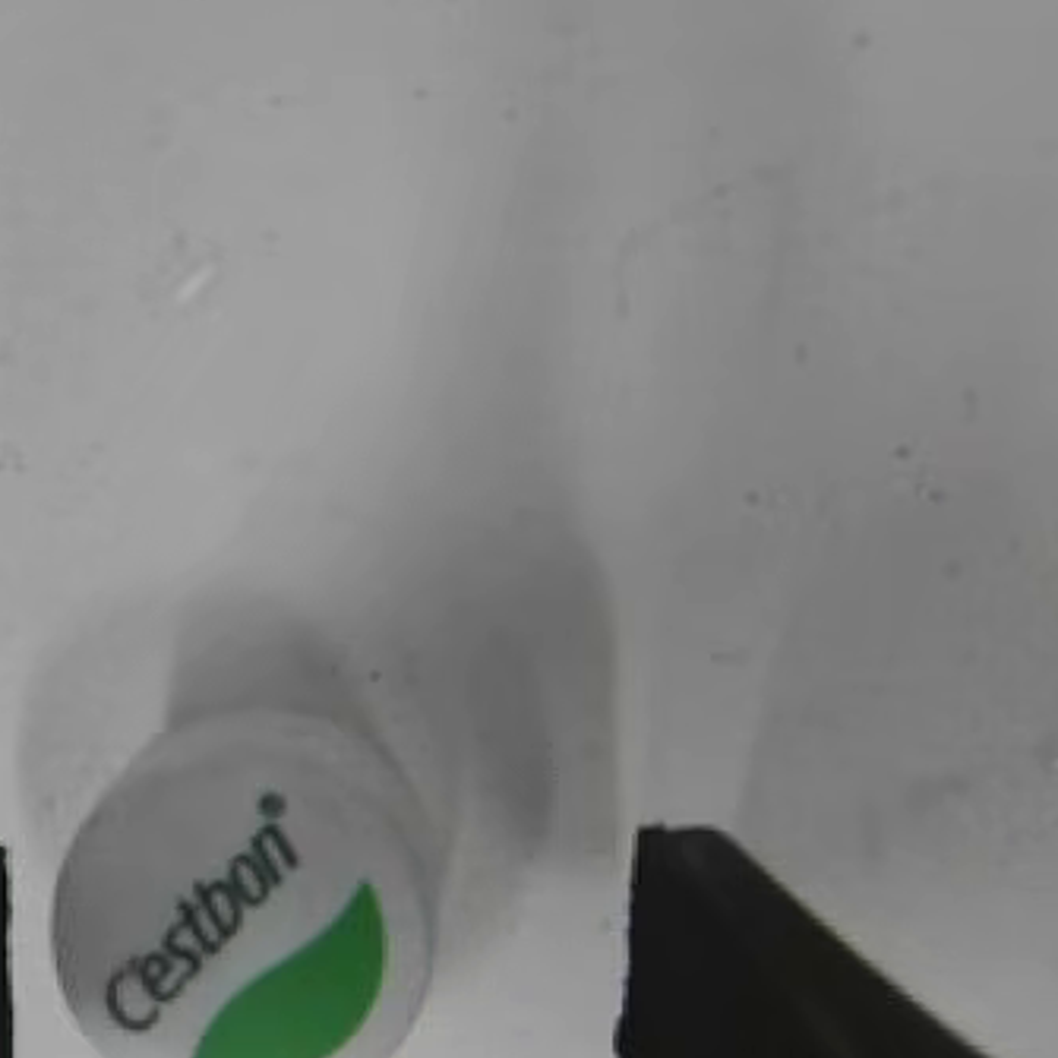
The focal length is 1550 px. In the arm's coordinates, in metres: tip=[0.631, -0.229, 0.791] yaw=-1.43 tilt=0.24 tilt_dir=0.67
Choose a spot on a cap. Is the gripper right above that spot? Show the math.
Cap: pixel (241, 955)
Spot straight below the gripper: (324, 949)
Error right in the picture ≈ -0.006 m
Error up in the picture ≈ 0.000 m
Picture right, in the arm's axes = (cos(yaw), sin(yaw)) = (cos(-1.43), sin(-1.43)) = (0.140, -0.990)
Picture up, in the arm's axes = (-sin(yaw), cos(yaw)) = (0.990, 0.140)
Move = error right · picture right + error up · picture up = -0.006 · (0.140, -0.990) + 0.000 · (0.990, 0.140) = (-0.001, 0.006) m
New position = tip + move = (0.631, -0.229) + (-0.001, 0.006) = (0.630, -0.223) m
Length of the move = √((-0.001)² + 0.006²) = 0.006 m
Lined up (within 0.02 m)? 0.006 < 0.02, so yes
